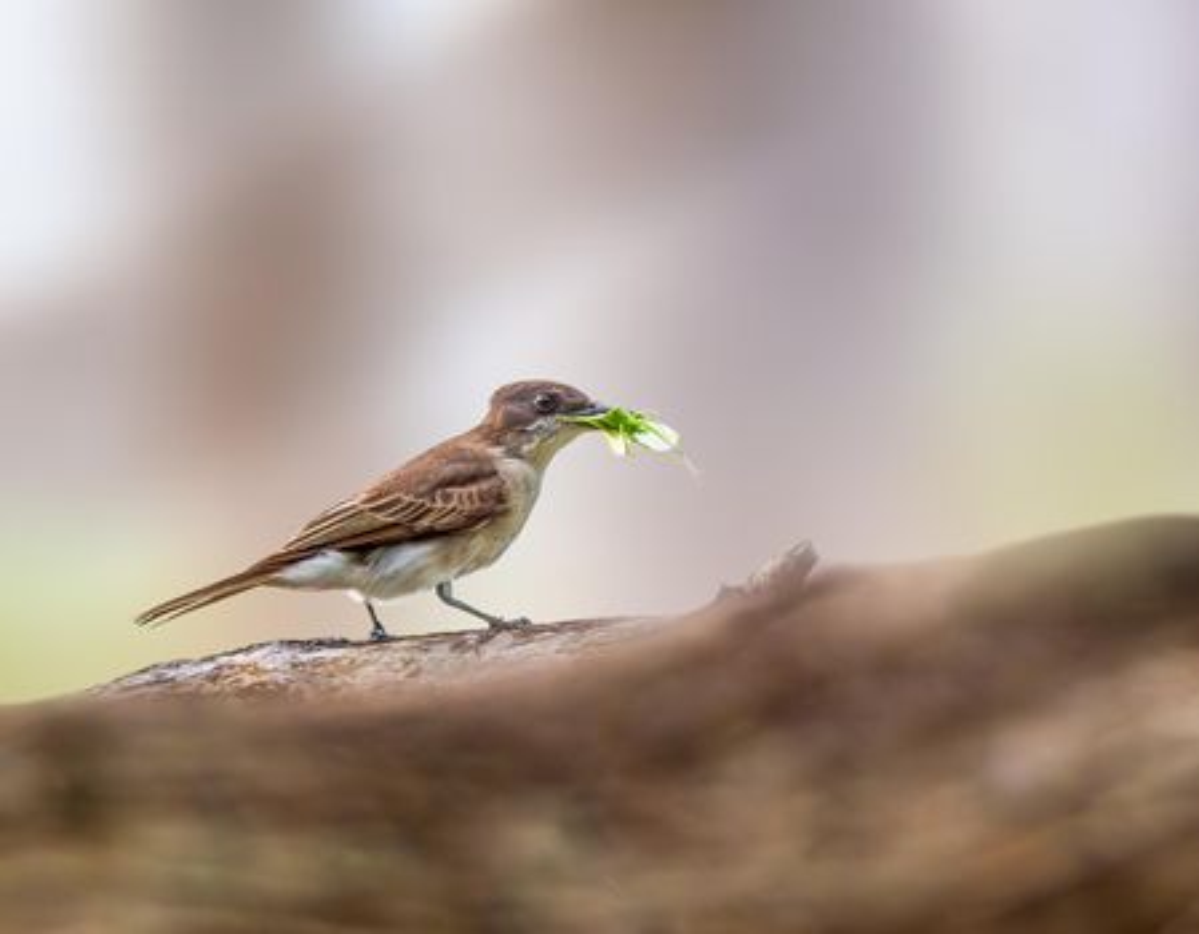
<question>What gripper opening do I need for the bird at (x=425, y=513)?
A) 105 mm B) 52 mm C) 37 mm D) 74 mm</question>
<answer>B</answer>
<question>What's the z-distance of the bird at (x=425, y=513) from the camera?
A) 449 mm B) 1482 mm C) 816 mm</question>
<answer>C</answer>
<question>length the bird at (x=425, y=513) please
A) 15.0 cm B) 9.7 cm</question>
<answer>A</answer>
